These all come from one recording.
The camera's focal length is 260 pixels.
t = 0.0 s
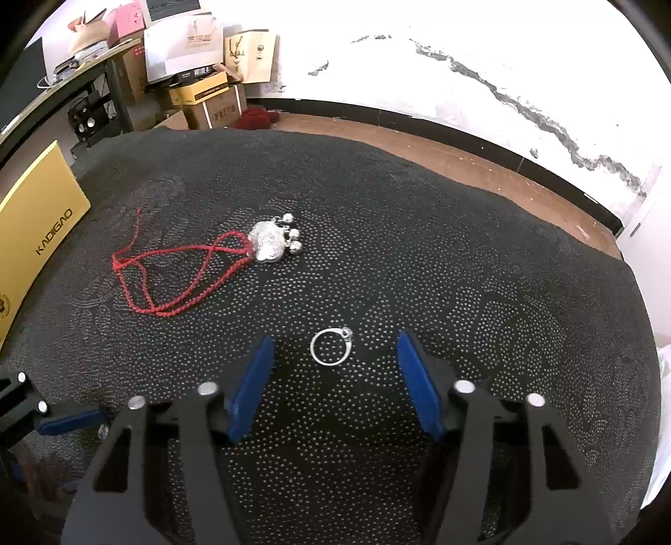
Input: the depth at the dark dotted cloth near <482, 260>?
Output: 6.1 inches
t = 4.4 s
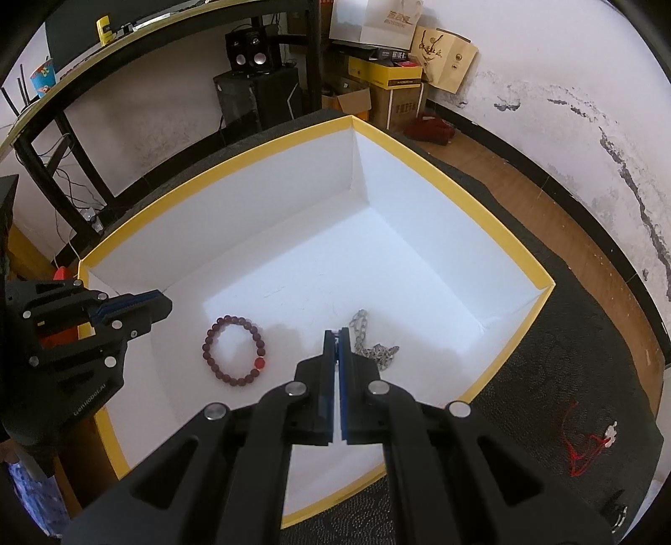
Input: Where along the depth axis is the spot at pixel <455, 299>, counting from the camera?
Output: 9.5 inches
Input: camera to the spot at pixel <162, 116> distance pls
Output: 31.4 inches
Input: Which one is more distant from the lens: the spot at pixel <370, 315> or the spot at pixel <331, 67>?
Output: the spot at pixel <331, 67>
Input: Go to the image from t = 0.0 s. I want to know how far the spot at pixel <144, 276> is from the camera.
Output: 5.9 inches
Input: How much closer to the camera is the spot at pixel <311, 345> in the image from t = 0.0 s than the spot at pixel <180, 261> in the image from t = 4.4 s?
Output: 4.4 inches
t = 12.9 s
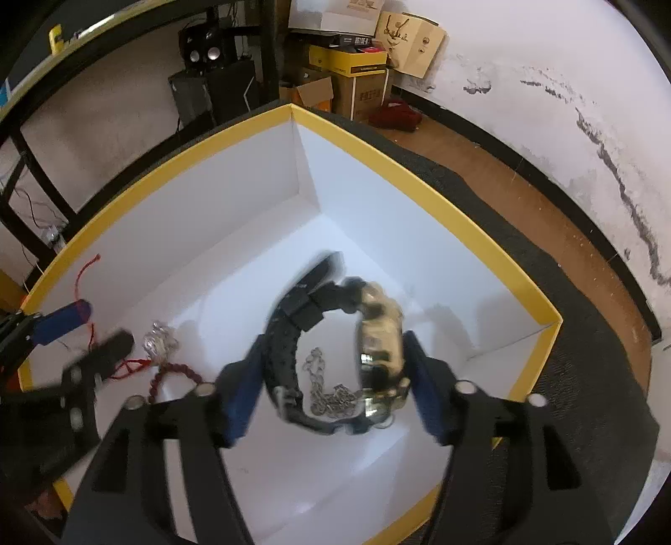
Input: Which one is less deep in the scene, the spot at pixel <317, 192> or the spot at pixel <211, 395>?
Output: the spot at pixel <211, 395>
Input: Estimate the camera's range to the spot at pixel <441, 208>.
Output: 5.2 inches
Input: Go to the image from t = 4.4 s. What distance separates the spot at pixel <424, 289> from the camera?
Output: 9.8 inches
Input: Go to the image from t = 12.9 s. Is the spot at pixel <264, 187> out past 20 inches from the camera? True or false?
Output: false
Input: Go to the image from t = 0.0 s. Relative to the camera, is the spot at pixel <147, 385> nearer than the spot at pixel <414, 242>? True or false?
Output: true
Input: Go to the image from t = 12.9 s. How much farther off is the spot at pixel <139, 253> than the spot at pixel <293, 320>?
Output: 2.2 inches
